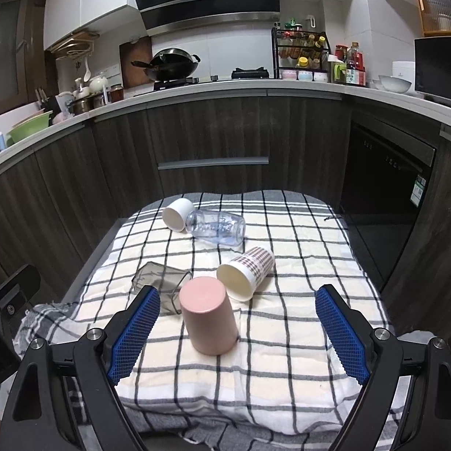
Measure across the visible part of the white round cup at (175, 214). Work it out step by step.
Physical size ≈ 8.3 cm
Endpoints: (169, 227), (184, 198)
Size in the image = √((184 - 169)² + (227 - 198)²) = 33 px
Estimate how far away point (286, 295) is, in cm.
37.2
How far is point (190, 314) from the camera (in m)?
0.242
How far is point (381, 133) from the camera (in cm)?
64.5
